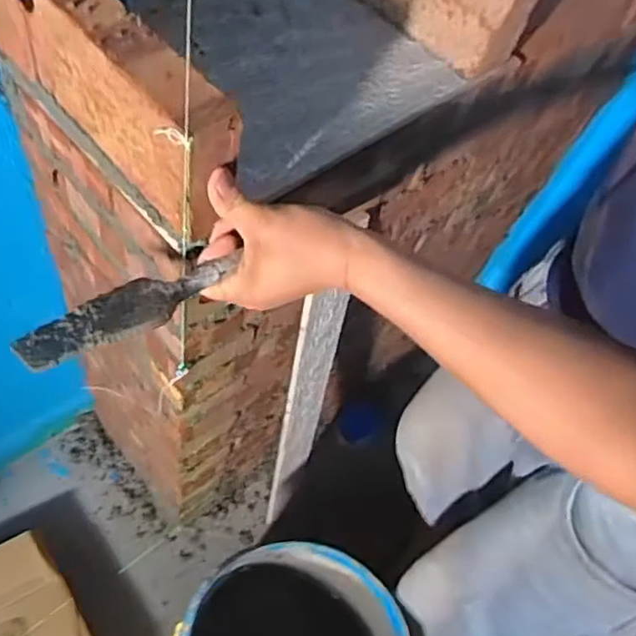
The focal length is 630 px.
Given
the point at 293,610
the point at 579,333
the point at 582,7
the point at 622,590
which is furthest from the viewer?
the point at 293,610

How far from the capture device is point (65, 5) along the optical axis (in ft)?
1.507

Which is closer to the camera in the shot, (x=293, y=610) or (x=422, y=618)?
(x=422, y=618)

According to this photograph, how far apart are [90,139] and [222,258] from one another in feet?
0.569

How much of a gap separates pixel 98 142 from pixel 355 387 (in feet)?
2.854

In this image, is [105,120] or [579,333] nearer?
[579,333]

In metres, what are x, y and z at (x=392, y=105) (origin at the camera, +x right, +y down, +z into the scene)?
(0.064, -0.197, 0.653)

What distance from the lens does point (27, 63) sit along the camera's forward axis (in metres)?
0.547

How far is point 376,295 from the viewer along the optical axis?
0.457 m

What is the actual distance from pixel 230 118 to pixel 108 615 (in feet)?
3.190

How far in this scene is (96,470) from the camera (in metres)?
1.216

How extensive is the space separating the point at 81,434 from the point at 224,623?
1.596 feet

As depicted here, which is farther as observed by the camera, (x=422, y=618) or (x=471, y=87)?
(x=422, y=618)

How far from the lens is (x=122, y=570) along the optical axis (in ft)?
3.594

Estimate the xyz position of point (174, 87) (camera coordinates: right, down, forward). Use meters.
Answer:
(-0.099, -0.153, 0.434)

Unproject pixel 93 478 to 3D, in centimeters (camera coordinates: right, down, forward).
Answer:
(-46.3, 33.1, 120.4)

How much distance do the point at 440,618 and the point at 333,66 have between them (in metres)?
0.655

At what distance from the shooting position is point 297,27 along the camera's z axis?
2.294 feet

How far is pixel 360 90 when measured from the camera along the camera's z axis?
0.659 m

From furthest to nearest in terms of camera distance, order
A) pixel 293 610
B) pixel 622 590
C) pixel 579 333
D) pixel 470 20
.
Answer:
1. pixel 293 610
2. pixel 470 20
3. pixel 622 590
4. pixel 579 333

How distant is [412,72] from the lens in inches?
27.26

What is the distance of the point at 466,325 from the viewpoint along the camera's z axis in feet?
1.418

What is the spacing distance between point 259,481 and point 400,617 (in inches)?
18.22
